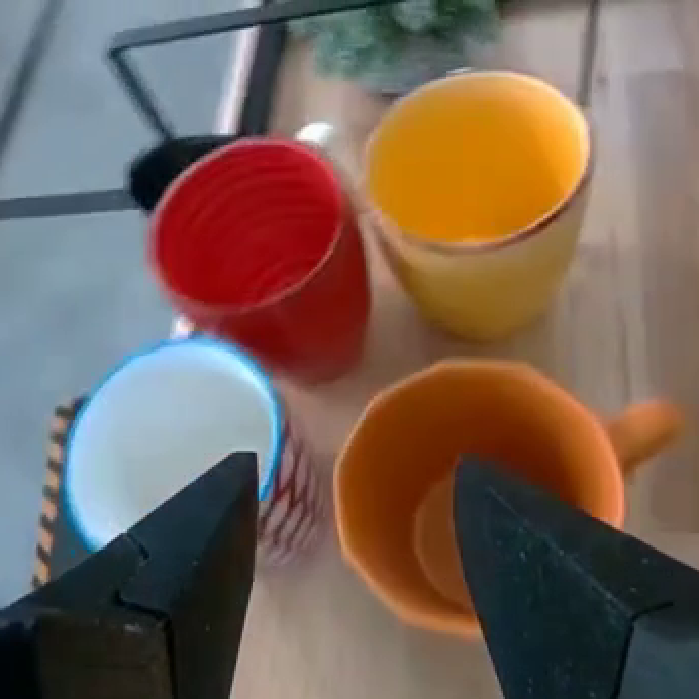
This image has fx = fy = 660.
Prompt: In the camera view, is neither 'the gripper is right of the red-patterned white mug at pixel x=182, y=407' nor 'the red-patterned white mug at pixel x=182, y=407 is left of the gripper' false?
a: yes
b: no
Response: a

Prompt: Is more or less of the red-patterned white mug at pixel x=182, y=407 found on the photo's right half than on its left half?
a: less
b: more
Response: a

